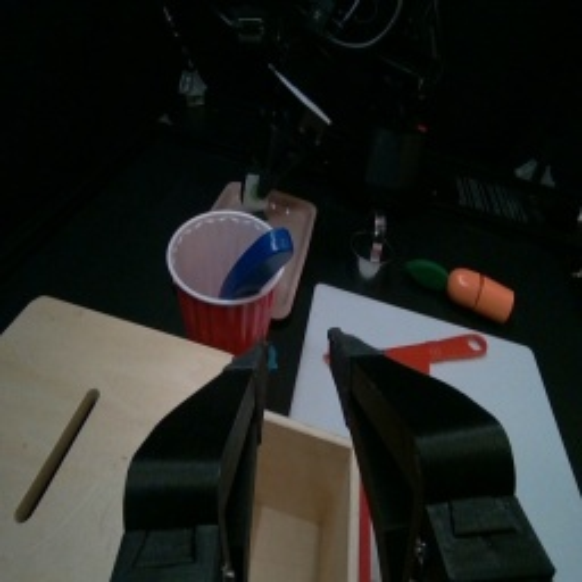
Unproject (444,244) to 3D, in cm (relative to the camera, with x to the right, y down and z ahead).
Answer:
(21.7, -5.6, 49.5)

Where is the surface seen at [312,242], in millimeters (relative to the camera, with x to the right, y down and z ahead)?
(28, -55, 465)

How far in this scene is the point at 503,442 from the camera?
0.073 meters

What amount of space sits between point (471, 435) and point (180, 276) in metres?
0.245

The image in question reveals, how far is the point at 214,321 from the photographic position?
255mm

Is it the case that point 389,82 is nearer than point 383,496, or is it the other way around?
point 383,496

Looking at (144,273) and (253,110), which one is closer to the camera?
(144,273)

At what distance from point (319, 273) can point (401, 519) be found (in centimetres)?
33.5

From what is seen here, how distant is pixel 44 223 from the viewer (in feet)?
1.333

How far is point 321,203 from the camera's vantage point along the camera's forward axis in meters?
0.523

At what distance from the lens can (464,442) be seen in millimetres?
72

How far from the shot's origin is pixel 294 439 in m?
0.212

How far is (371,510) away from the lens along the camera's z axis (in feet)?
0.352

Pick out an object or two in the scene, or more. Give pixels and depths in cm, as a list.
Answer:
- red knife [426, 353]: 36.3 cm
- red cup [226, 323]: 25.7 cm
- blue knife [264, 253]: 21.4 cm

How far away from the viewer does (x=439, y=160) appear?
2.163ft

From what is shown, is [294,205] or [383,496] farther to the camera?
[294,205]

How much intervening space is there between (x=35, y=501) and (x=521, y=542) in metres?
0.192

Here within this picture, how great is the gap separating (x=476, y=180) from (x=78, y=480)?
26.75 inches
